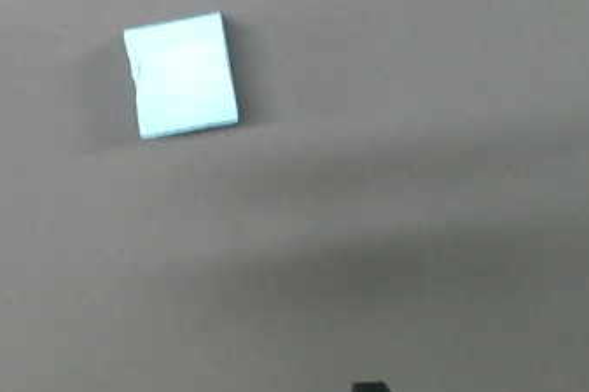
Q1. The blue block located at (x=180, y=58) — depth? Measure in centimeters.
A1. I'd say 40 centimeters.

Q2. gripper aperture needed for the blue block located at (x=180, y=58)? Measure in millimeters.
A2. 56 millimeters or so.

